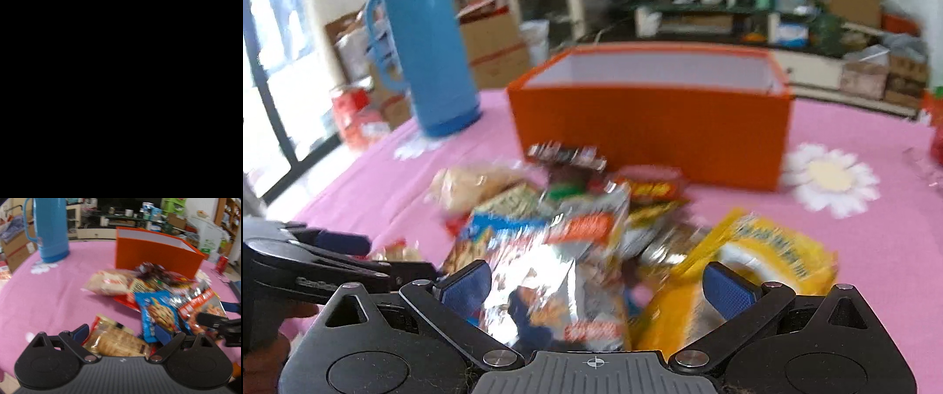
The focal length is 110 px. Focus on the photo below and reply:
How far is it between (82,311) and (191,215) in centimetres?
245.2

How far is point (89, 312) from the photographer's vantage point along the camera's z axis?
215 millimetres

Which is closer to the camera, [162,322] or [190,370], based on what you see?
[190,370]

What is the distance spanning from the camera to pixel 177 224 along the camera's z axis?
4.426 feet

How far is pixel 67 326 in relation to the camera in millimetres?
185

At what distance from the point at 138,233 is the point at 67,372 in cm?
45.9

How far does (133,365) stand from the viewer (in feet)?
0.18

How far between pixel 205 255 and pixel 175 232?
0.68m

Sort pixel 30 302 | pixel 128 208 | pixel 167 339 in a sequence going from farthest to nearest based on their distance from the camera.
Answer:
pixel 128 208, pixel 30 302, pixel 167 339

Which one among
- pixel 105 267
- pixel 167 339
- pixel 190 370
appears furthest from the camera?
pixel 105 267

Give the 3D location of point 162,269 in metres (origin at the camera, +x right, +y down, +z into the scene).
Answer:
(0.093, -0.069, 0.258)

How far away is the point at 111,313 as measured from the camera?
0.22 meters

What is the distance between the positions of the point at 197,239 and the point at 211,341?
2015 mm

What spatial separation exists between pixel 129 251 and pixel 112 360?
10.83 inches

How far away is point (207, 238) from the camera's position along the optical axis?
134.2cm

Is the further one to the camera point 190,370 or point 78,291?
point 78,291

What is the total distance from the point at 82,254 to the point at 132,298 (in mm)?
307

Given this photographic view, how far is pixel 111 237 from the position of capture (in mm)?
1415

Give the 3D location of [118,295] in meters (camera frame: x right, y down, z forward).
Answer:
(-0.011, -0.005, 0.218)

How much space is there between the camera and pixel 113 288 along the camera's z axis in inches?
8.22

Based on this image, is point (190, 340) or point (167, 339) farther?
point (167, 339)

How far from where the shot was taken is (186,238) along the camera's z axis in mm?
1394

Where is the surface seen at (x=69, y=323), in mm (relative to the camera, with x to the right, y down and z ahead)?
(-102, 48, 190)
